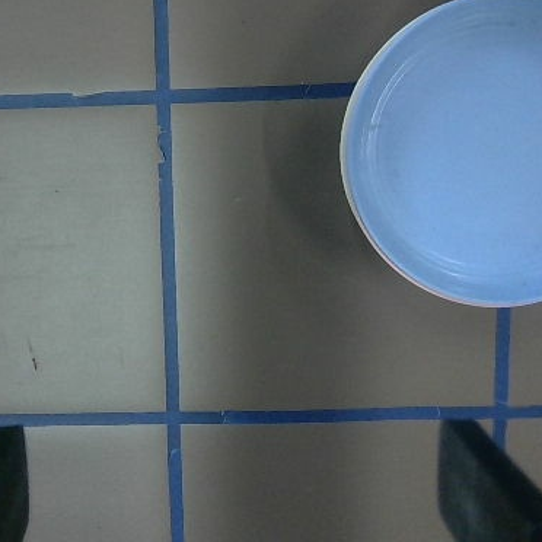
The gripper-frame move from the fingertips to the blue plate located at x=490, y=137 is 0.20m right, 0.06m up and 0.32m forward.
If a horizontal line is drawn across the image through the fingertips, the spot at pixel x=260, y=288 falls above it.
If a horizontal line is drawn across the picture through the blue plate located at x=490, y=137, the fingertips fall below it.
